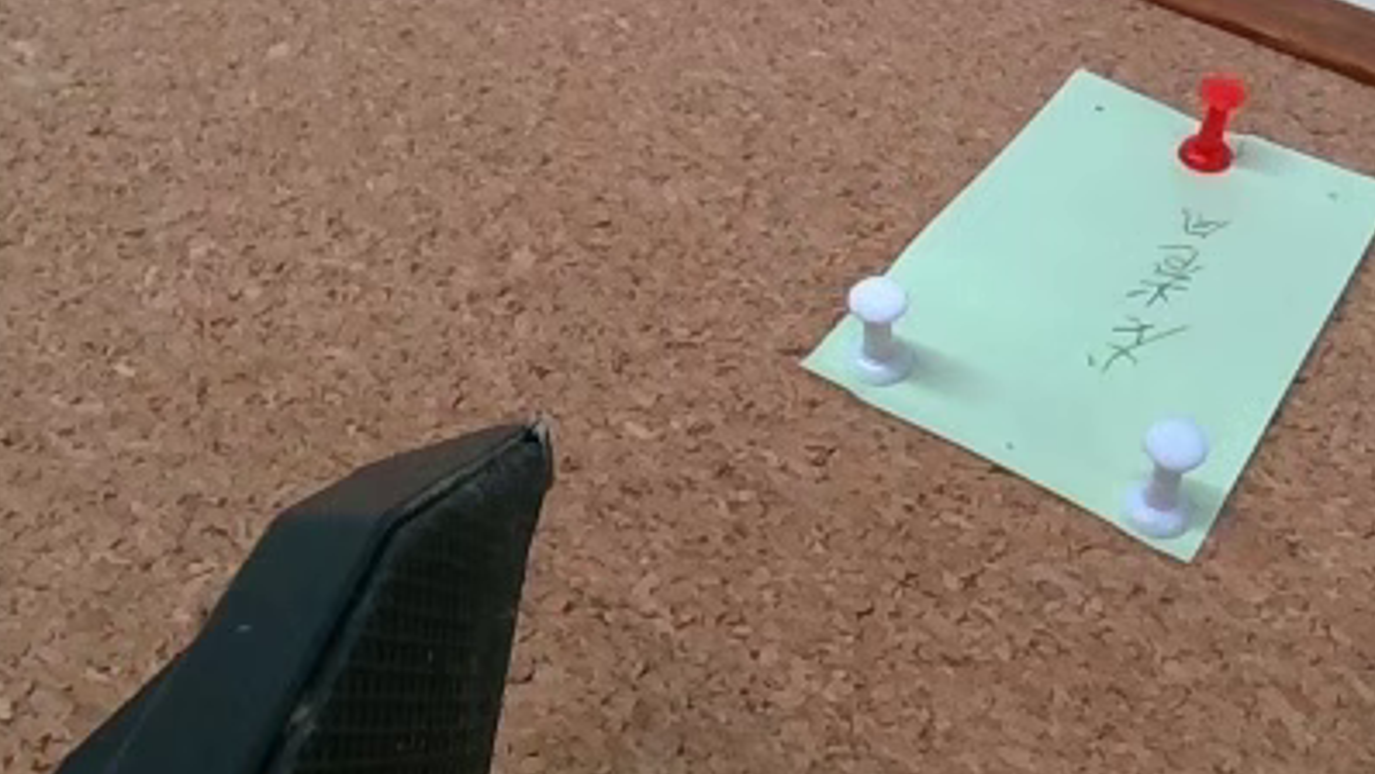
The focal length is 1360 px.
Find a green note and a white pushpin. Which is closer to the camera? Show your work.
Green note: at (1103, 291), depth ≈ 17.4 cm
White pushpin: at (1155, 506), depth ≈ 14.9 cm
Comparison: 14.9 < 17.4
Closer: white pushpin
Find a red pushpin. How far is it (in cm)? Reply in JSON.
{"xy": [1203, 153], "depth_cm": 19.5}
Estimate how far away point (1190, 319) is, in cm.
17.1
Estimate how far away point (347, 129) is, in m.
0.19
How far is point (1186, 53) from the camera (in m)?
0.22
